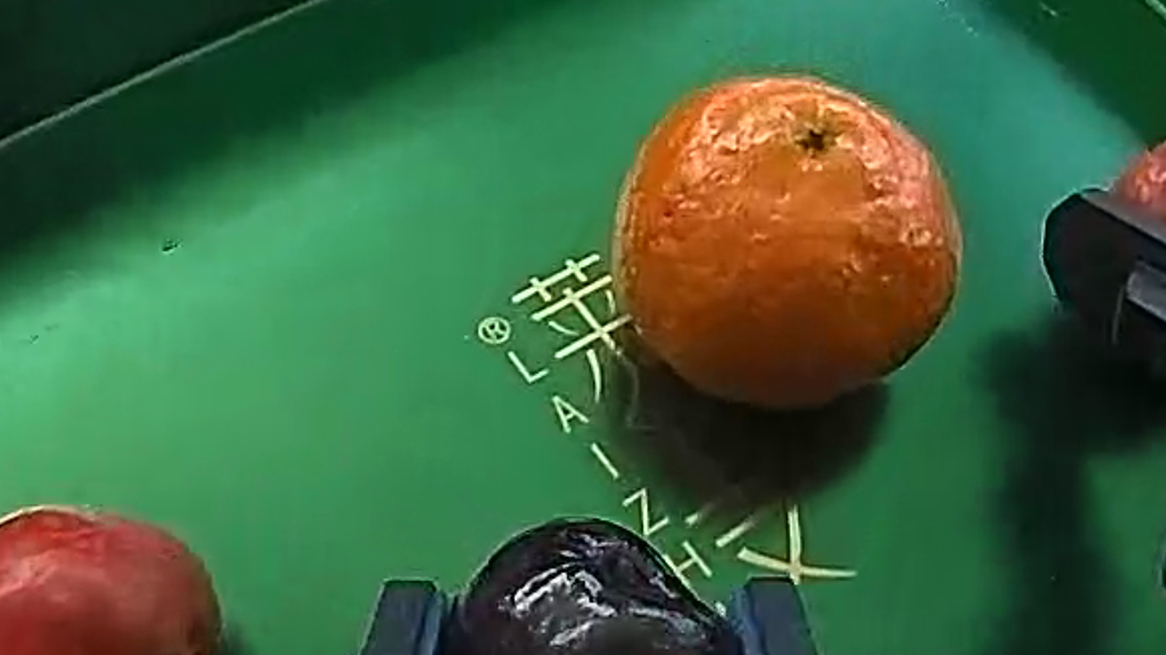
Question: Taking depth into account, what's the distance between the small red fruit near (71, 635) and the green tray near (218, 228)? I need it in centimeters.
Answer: About 8.1 cm, straight-line.

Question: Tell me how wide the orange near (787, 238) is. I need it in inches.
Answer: Just about 1.8 in.

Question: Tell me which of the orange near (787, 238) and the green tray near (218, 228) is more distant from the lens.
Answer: It would be the green tray.

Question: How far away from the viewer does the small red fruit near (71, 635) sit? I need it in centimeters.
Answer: Around 11.9 cm.

